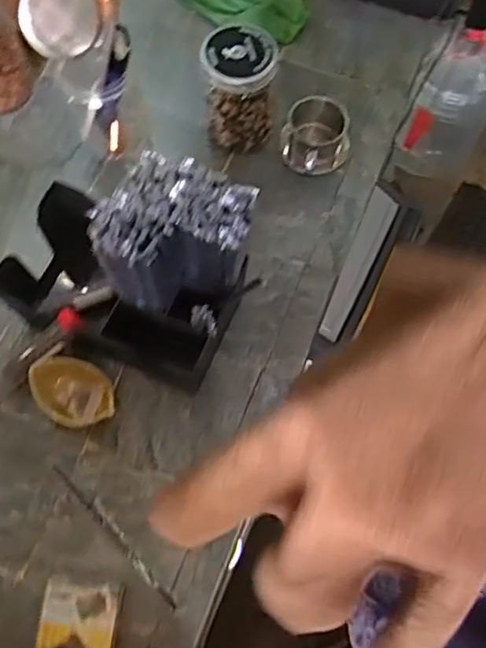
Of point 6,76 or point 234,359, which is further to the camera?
point 6,76

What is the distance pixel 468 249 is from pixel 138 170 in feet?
5.47

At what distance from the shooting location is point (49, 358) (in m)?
0.67

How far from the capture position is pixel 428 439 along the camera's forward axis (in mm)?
268

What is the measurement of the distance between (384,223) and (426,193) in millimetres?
1037

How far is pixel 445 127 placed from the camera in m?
1.97

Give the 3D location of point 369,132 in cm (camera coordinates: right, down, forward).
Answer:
(17.4, -26.4, 84.2)

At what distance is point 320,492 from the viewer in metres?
0.28

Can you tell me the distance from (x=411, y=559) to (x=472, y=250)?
1.88m

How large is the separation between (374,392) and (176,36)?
83.0cm

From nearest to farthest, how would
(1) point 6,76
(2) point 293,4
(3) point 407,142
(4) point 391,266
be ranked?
(4) point 391,266, (1) point 6,76, (2) point 293,4, (3) point 407,142

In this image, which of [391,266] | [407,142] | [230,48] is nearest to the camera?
[391,266]

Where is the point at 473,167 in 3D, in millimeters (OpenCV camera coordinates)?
(791, -537, 2085)

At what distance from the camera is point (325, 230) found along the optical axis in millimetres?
778

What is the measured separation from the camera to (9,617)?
2.003 ft

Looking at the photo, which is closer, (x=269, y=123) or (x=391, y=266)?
(x=391, y=266)

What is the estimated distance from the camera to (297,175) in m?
0.81

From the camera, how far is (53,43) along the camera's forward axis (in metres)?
0.70

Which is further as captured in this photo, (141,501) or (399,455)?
(141,501)

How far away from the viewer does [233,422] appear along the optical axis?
68.9cm

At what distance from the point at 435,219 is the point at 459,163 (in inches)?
7.87

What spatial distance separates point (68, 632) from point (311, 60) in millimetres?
813

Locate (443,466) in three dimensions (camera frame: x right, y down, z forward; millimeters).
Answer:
(89, 63, 268)
